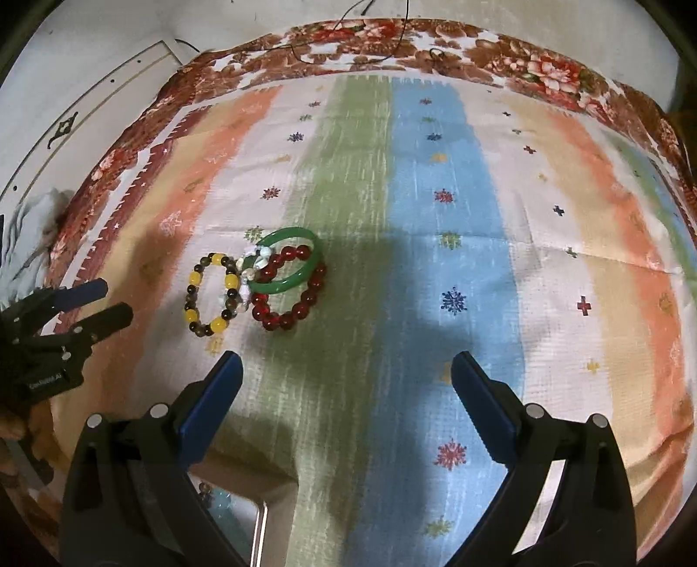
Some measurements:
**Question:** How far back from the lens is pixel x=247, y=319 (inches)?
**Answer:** 8.4 in.

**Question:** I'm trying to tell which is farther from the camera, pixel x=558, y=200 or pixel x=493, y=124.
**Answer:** Pixel x=493, y=124.

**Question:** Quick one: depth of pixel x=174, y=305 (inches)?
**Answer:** 8.9 in.

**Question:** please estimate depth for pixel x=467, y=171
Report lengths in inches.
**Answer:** 10.6 in.

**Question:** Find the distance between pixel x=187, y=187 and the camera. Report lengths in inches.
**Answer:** 12.4 in.

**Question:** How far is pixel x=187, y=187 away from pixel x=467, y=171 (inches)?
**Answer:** 14.6 in.

